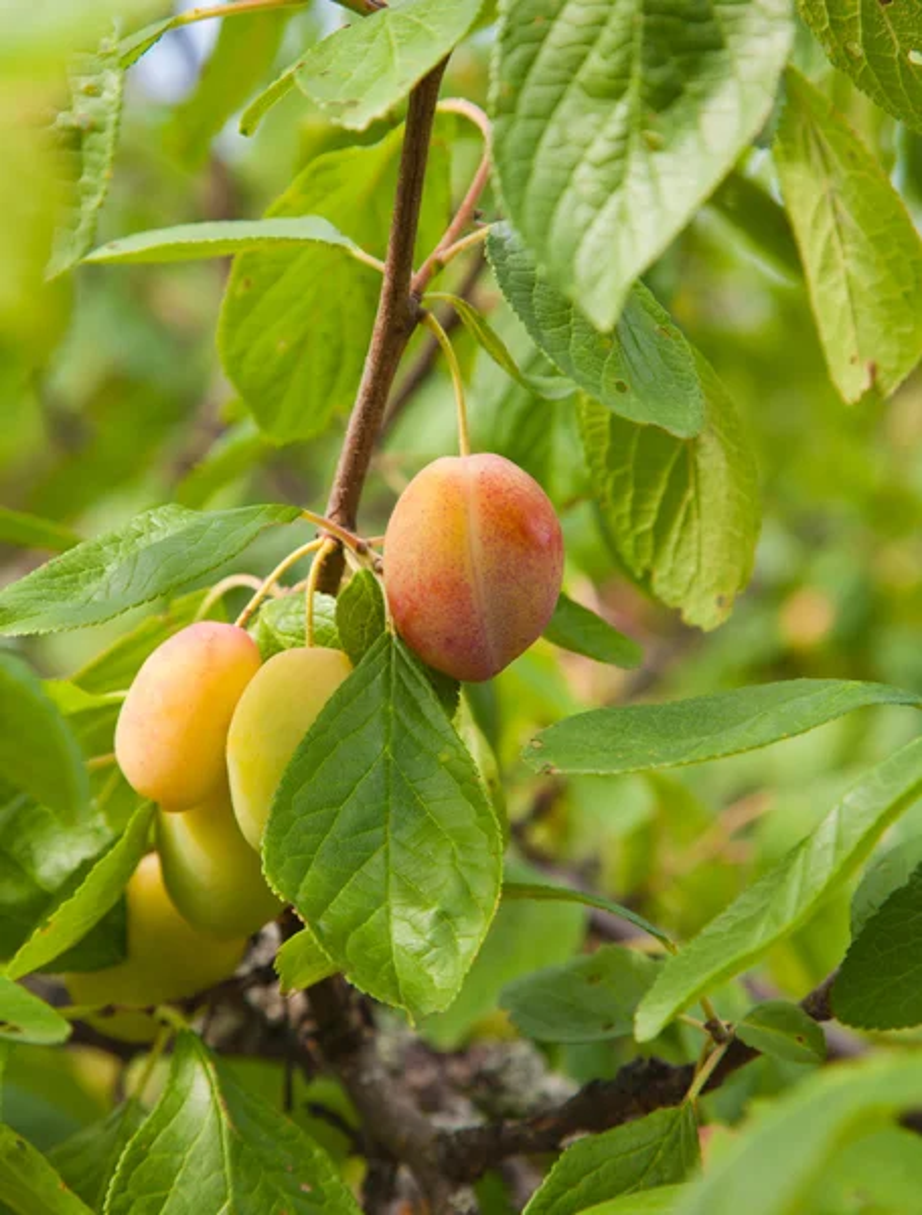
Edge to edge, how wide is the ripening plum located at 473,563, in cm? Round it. approximately 3 centimeters
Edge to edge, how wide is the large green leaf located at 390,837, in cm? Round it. approximately 4 centimeters
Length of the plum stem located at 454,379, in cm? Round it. approximately 3 centimeters
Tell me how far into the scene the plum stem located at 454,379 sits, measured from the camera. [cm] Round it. approximately 43 centimeters
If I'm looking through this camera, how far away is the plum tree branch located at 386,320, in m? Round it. approximately 0.40 meters
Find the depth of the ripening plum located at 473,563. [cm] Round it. approximately 39 centimeters
